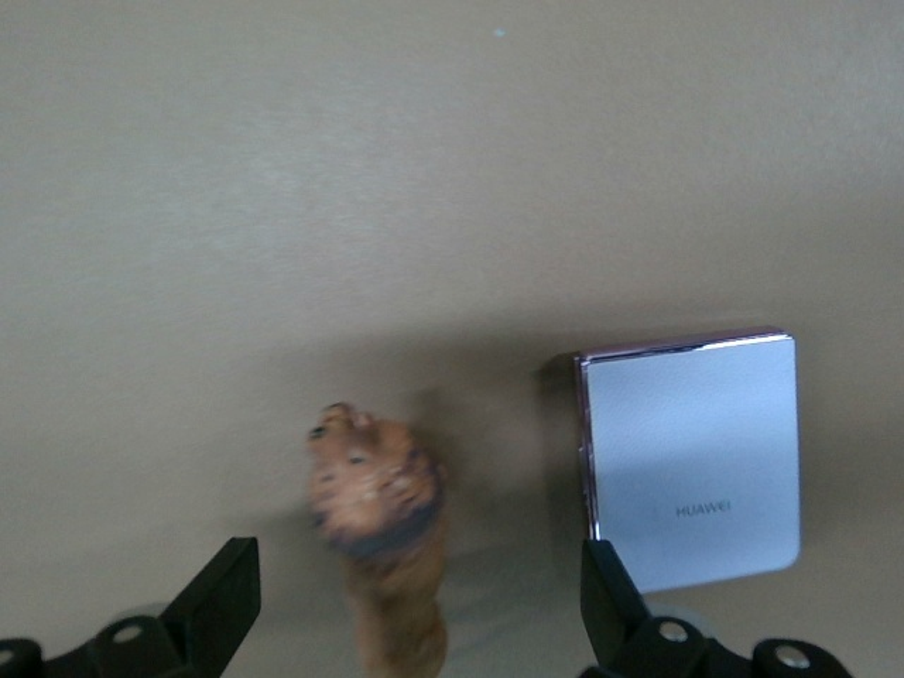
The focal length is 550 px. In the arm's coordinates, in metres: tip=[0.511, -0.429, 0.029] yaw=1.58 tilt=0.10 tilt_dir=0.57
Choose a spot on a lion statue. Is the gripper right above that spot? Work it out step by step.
Lion statue: at (379, 524)
Where the gripper would land: (422, 552)
Error right in the image ≈ -0.009 m
Error up in the image ≈ 0.025 m
Image right, in the arm's axes = (cos(yaw), sin(yaw)) = (cos(1.58), sin(1.58)) = (-0.009, 1.000)
Image up, in the arm's axes = (-sin(yaw), cos(yaw)) = (-1.000, -0.009)
Move = error right × image right + error up × image up = -0.009 × (-0.009, 1.000) + 0.025 × (-1.000, -0.009) = (-0.025, -0.009) m
Target = tip + move = (0.511, -0.429) + (-0.025, -0.009) = (0.486, -0.438) m
Distance to move = √((-0.025)² + (-0.009)²) = 0.027 m
Lined up (within 0.02 m)? 0.027 ≥ 0.02, so no
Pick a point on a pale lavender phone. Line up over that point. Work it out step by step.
Pale lavender phone: at (692, 459)
Where the gripper would land: (422, 552)
Error right in the image ≈ 0.093 m
Error up in the image ≈ 0.017 m
Image right, in the arm's axes = (cos(yaw), sin(yaw)) = (cos(1.58), sin(1.58)) = (-0.009, 1.000)
Image up, in the arm's axes = (-sin(yaw), cos(yaw)) = (-1.000, -0.009)
Move = error right × image right + error up × image up = 0.093 × (-0.009, 1.000) + 0.017 × (-1.000, -0.009) = (-0.018, 0.093) m
Target = tip + move = (0.511, -0.429) + (-0.018, 0.093) = (0.493, -0.336) m
Distance to move = √((-0.018)² + 0.093²) = 0.095 m
Already lined up (within 0.02 m)? 0.095 ≥ 0.02, so no
